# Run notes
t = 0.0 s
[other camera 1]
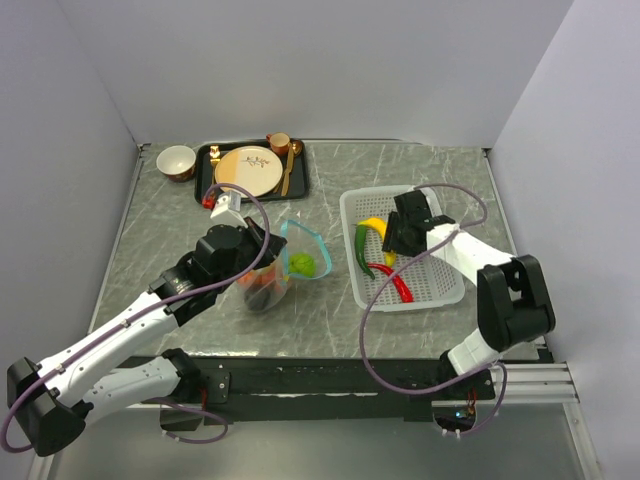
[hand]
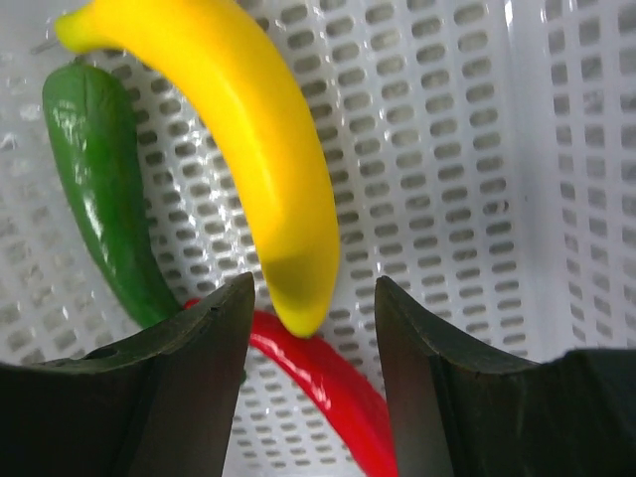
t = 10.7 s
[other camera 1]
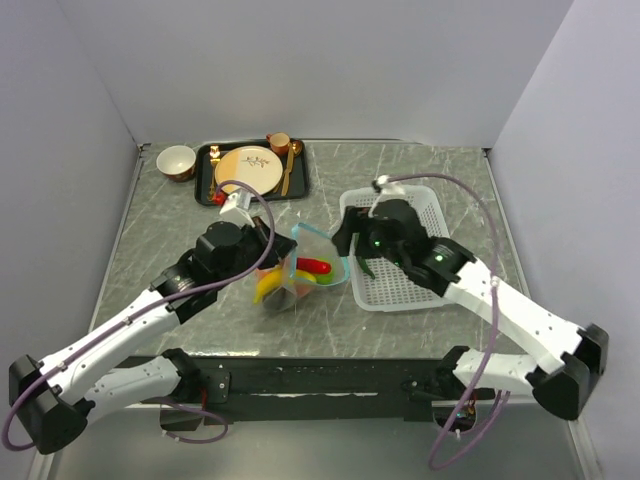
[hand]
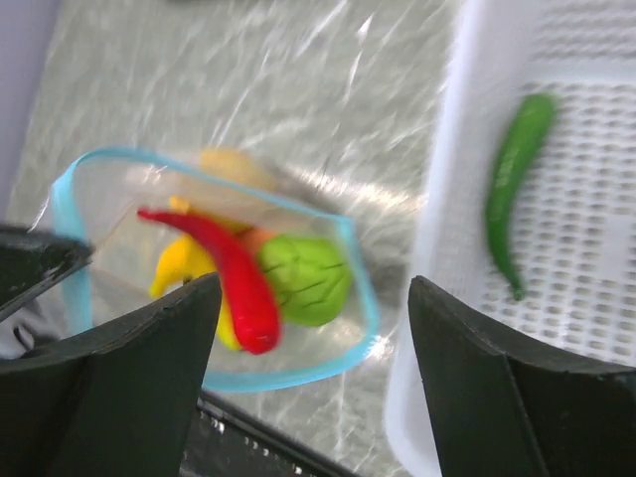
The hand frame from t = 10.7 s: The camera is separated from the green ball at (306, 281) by 256 millimetres.
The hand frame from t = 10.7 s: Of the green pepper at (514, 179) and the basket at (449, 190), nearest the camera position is the basket.
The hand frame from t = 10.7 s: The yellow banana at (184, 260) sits 306 millimetres from the camera.
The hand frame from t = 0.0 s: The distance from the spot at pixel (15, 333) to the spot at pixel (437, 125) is 182 millimetres.
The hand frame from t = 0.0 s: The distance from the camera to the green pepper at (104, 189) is 157 millimetres.
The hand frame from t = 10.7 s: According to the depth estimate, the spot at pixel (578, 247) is 303 millimetres from the camera.
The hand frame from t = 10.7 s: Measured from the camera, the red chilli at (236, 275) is 230 millimetres away.
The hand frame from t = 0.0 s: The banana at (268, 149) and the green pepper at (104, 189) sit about 74 millimetres from each other.
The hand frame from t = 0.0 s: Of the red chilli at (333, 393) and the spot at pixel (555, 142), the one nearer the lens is the spot at pixel (555, 142).
